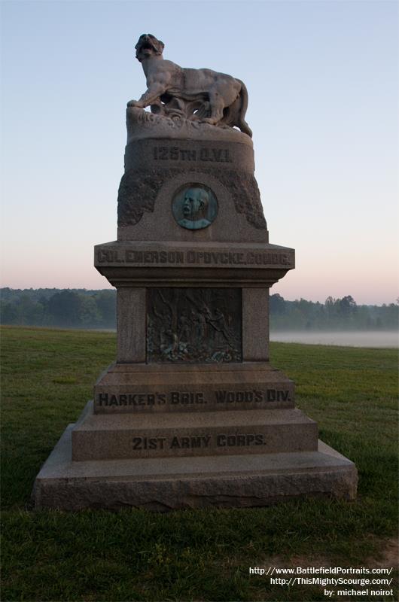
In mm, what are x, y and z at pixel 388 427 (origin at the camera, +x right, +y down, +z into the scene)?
(2773, 1854, 7098)

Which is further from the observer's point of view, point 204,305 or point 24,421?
point 24,421

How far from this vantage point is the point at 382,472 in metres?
5.01

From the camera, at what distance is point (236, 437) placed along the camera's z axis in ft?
15.4

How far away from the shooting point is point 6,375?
11.1m

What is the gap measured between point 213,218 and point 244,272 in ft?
2.30

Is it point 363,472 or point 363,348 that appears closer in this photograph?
point 363,472

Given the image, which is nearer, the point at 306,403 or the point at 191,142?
the point at 191,142

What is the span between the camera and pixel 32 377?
1098 cm

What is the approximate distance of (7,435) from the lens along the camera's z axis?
642 centimetres

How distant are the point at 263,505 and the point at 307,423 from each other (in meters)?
0.94

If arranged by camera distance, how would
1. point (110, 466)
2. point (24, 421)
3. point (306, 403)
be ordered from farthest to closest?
point (306, 403) > point (24, 421) > point (110, 466)

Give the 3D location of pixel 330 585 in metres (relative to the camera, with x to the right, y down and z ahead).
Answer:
(0.86, 1.88, 3.19)

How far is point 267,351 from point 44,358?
9984 mm

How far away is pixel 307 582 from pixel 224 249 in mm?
2955

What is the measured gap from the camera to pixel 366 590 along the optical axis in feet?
10.4

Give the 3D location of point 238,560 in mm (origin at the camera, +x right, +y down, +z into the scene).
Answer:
(274, 1831, 3408)

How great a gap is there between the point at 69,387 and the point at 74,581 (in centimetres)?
720

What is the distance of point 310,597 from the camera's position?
122 inches

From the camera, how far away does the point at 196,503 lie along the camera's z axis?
164 inches

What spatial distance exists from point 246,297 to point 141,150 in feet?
6.39

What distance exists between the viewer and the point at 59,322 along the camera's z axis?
66.9 meters

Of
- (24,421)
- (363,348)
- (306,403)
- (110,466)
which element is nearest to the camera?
(110,466)
